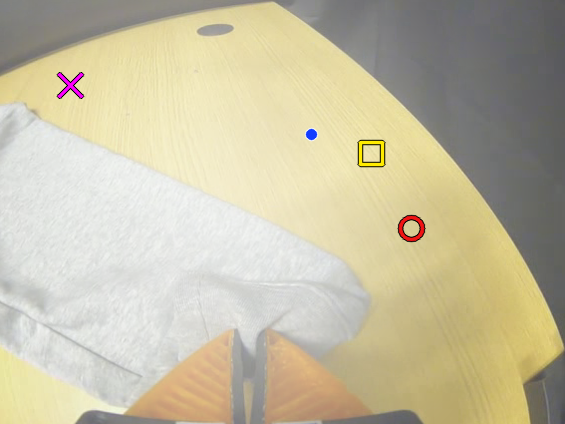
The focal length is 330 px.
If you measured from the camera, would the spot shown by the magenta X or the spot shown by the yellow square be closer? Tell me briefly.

The spot shown by the yellow square is nearer.

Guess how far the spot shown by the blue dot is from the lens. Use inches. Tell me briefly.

10.3 inches.

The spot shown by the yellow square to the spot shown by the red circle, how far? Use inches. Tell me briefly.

They're about 3.2 inches apart.

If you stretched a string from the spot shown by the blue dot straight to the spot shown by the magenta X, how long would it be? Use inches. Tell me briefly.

Straight line: 12.2 inches.

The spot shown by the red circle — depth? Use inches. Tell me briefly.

I'd say 8.2 inches.

